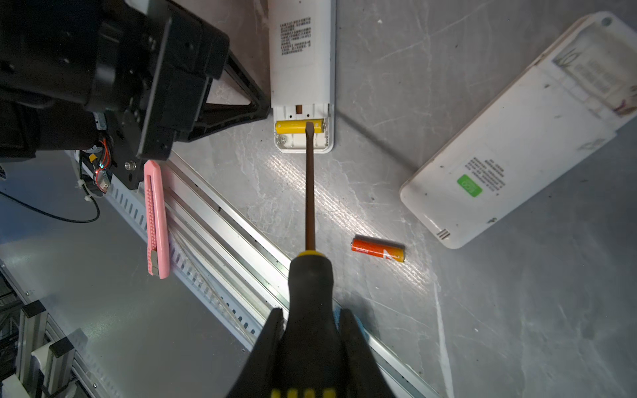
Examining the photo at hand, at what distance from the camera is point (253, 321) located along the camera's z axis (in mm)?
262

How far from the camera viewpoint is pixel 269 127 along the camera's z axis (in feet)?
0.696

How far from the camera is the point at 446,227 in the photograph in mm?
156

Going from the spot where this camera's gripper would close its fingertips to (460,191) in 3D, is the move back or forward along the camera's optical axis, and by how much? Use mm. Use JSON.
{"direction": "forward", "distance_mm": 54}

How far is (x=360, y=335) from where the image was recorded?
0.076 m

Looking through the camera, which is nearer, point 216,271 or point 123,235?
point 216,271

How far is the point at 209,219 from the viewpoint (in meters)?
0.263

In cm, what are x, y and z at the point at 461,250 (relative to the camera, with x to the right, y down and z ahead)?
(11.5, 4.1, 17.0)

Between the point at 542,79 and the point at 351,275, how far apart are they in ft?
0.591

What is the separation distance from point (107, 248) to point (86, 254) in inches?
2.80

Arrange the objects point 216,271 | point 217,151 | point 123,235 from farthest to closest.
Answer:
1. point 123,235
2. point 216,271
3. point 217,151

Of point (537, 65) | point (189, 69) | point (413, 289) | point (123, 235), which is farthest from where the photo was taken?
point (123, 235)

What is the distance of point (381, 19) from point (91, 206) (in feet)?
1.501

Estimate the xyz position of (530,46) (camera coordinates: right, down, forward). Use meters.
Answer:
(0.134, -0.084, 0.137)

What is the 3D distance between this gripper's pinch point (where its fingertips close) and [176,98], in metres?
0.111

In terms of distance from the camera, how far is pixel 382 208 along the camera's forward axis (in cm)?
18.6

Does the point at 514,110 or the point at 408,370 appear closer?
the point at 514,110

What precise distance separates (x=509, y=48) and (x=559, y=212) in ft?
0.341

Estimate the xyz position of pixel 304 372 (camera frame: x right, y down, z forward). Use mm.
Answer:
(-2, 49, 65)

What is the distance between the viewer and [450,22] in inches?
5.85

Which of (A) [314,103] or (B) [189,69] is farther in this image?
(A) [314,103]

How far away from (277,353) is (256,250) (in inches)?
7.14

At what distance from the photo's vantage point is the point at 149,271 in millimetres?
298

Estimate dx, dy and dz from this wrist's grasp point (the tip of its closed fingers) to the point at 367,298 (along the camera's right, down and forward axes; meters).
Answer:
(0.052, 0.041, 0.111)

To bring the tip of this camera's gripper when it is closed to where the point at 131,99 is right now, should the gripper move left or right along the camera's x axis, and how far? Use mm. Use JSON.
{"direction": "left", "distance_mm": 90}

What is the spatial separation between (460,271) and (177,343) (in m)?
0.376

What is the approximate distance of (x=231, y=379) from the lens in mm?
293
